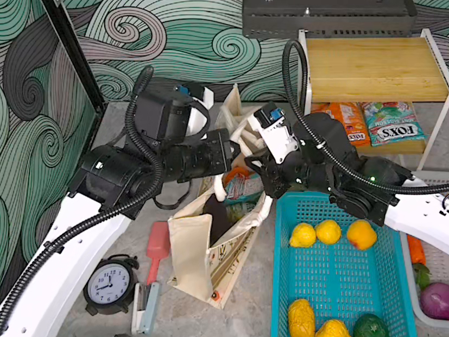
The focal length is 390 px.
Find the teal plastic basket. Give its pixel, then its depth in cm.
(382, 270), 86.3 cm
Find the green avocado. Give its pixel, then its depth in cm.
(370, 331), 76.1 cm
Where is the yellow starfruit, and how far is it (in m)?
(302, 322), 0.777 m
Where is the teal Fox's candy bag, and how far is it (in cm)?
(389, 122), 93.0 cm
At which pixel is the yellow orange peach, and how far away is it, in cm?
(361, 234), 90.3 cm
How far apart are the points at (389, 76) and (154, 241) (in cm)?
64.4
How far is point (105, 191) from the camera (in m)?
0.432
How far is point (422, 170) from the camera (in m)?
0.961
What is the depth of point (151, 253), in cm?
92.2
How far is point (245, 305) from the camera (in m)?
0.850
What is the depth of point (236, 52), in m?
1.146
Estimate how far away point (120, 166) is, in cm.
44.1
